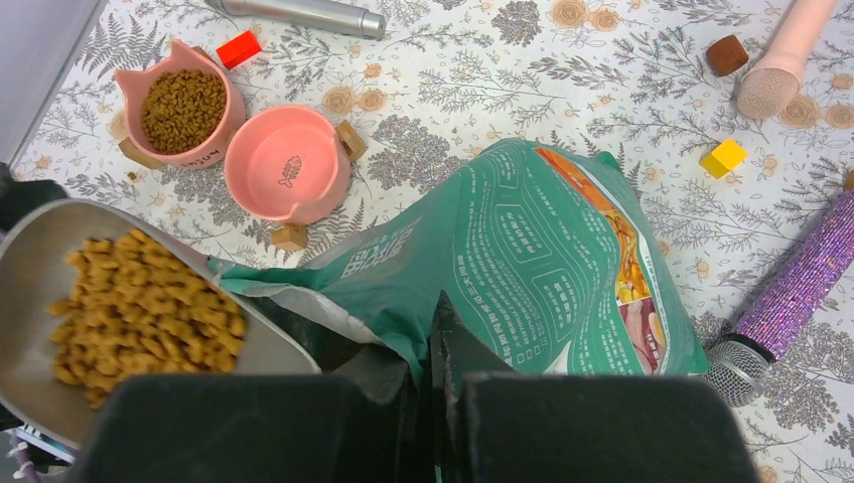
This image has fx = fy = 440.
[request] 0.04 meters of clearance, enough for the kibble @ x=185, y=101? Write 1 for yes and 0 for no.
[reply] 0
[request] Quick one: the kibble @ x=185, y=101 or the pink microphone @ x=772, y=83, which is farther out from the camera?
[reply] the kibble
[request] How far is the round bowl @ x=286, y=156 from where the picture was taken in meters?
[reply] 0.481 meters
